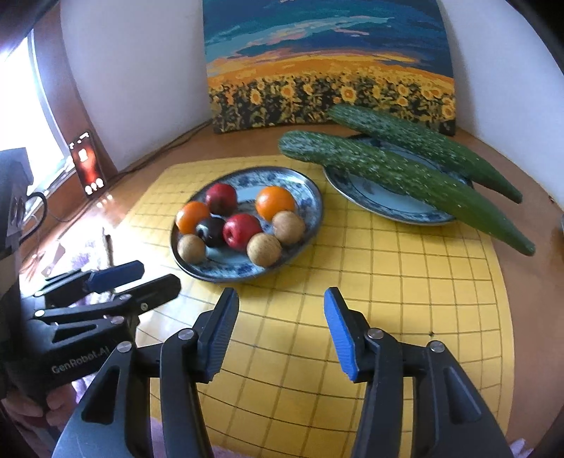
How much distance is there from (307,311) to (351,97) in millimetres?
358

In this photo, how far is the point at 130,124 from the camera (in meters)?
0.383

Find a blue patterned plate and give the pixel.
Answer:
(310, 197)

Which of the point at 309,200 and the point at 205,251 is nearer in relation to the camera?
the point at 205,251

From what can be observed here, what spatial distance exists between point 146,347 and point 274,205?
0.135 m

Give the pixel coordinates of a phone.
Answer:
(87, 164)

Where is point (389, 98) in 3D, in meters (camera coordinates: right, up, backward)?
(0.190, 0.244, -0.293)

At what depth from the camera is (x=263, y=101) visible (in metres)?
0.353

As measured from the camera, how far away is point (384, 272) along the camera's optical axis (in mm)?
149

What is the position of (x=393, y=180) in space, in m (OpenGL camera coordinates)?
(0.092, 0.047, -0.159)

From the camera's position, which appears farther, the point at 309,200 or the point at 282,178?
the point at 282,178

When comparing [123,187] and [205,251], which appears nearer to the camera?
[205,251]

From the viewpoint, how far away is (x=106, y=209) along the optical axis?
1.026ft

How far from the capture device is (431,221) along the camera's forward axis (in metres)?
0.148

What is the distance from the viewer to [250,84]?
13.34 inches

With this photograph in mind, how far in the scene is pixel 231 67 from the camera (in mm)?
324

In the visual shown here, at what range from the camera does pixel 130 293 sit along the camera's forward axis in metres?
0.104

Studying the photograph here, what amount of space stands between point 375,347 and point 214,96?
1.563 ft
